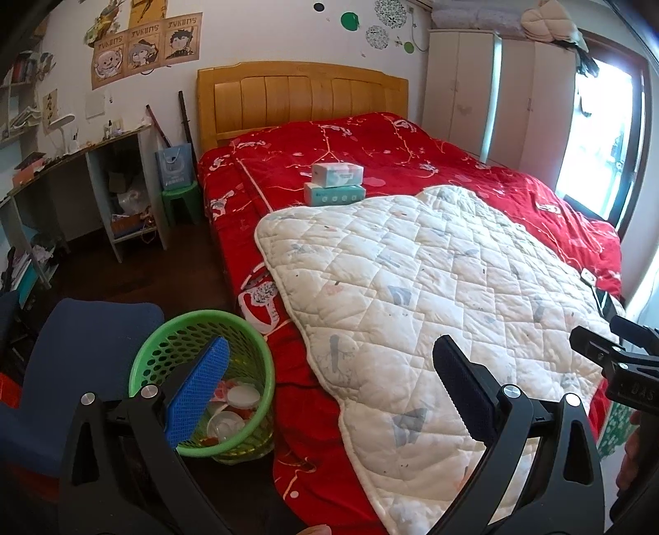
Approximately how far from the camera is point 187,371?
7.8cm

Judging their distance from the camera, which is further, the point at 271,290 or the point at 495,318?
the point at 271,290

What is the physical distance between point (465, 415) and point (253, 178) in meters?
0.896

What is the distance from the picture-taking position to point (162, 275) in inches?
46.08

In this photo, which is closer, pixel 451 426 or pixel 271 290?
pixel 451 426

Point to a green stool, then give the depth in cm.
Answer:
[181, 198], 146.5 cm

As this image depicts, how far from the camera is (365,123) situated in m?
1.617

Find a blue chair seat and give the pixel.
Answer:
[78,362]

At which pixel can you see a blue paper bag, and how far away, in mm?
(175, 167), 1338 mm

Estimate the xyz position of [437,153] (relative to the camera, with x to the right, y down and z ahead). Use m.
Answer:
(0.678, -0.717, 1.409)

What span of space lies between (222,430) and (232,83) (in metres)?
1.821

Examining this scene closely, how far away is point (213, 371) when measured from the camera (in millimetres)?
93

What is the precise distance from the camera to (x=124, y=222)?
44.98 inches

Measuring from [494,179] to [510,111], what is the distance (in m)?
0.947

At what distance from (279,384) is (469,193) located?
35.58 inches

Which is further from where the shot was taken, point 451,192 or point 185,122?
point 185,122

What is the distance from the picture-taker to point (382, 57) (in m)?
1.659

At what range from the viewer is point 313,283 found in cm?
38.6

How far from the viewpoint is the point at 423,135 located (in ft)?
5.341

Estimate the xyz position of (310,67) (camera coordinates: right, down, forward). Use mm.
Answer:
(-153, -1455, 1442)
